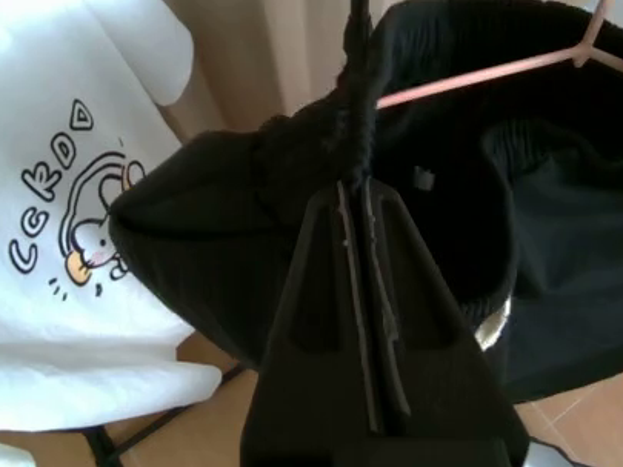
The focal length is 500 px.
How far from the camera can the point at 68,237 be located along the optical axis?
0.514m

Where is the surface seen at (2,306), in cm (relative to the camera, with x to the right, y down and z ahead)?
(-27.4, 6.5, 44.4)

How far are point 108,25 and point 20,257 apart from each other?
0.248 meters

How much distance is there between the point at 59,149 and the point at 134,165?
0.399ft

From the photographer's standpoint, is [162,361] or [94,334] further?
[162,361]

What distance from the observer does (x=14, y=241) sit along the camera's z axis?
17.37 inches

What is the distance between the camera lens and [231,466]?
3.787 feet

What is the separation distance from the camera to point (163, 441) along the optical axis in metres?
1.204

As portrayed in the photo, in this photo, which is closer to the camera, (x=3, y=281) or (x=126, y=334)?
(x=3, y=281)

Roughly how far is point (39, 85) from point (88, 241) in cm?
17.8

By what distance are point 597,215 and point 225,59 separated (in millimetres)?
645

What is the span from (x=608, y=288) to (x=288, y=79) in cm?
69.0

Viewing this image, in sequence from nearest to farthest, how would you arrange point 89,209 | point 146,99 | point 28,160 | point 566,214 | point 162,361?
point 566,214 < point 28,160 < point 89,209 < point 146,99 < point 162,361

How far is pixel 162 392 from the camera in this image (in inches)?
27.21

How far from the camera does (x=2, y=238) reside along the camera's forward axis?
1.398ft

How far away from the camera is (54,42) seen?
0.441 meters

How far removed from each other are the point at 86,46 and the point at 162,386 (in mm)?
445

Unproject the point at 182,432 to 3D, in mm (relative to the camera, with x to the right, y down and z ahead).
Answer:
(-309, 476, 1208)

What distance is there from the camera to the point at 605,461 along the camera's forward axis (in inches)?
43.65

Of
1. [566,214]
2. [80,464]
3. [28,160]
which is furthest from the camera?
[80,464]

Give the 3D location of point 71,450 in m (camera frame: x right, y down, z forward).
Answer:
(-0.579, 0.525, 1.217)

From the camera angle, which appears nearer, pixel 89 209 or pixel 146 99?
pixel 89 209

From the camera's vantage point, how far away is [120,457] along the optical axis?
1.198 meters
